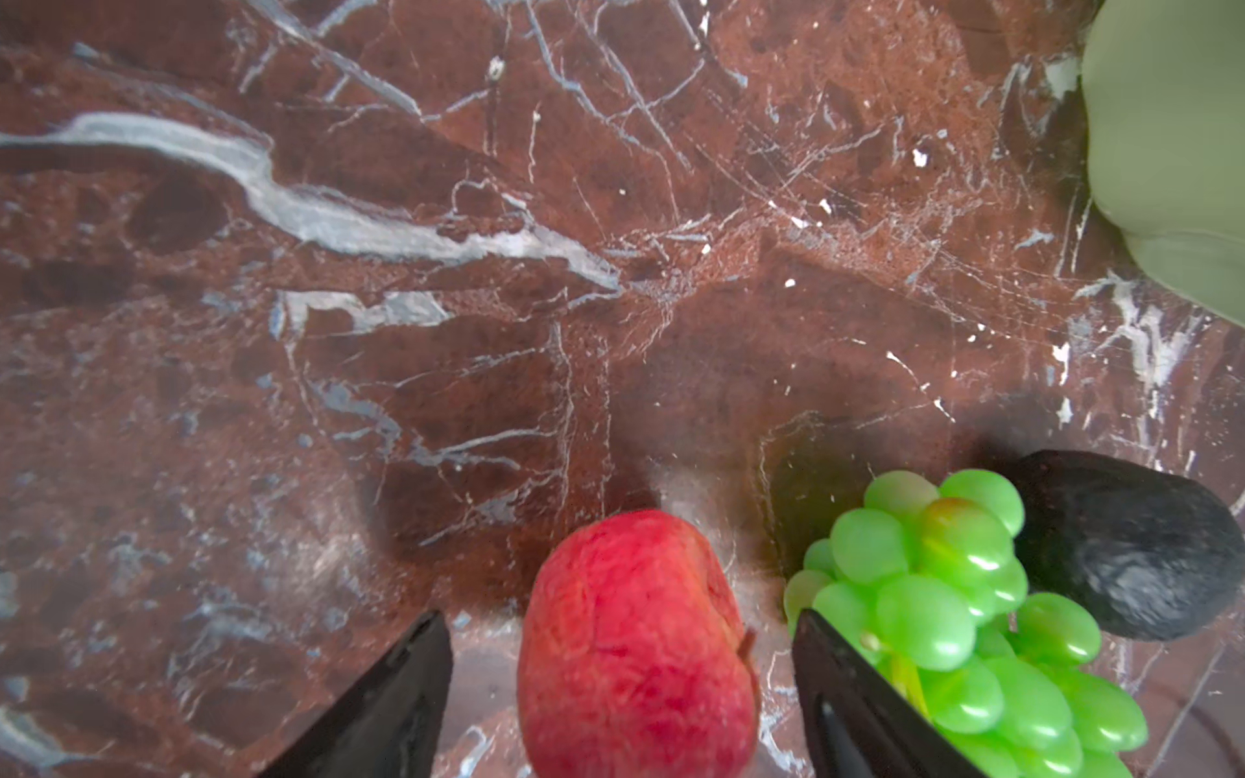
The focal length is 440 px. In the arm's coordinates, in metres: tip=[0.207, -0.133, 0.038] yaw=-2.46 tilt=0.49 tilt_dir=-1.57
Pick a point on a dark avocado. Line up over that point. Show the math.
Dark avocado: at (1130, 541)
Spot straight below the gripper: (616, 639)
Offset right in the image ≈ 0.156 m
Offset up in the image ≈ 0.003 m
Image right, in the arm's axes = (cos(yaw), sin(yaw)) = (cos(-2.46), sin(-2.46)) = (-0.777, -0.630)
Image up, in the arm's axes = (-sin(yaw), cos(yaw)) = (0.630, -0.777)
Move = offset right · image right + offset up · image up = 0.156 · (-0.777, -0.630) + 0.003 · (0.630, -0.777) = (-0.119, -0.101) m
New position = tip + move = (0.207, -0.133) + (-0.119, -0.101) = (0.088, -0.234) m
Length of the move = √((-0.119)² + (-0.101)²) = 0.156 m
Lined up before moving (within 0.02 m)? 0.156 ≥ 0.02, so no
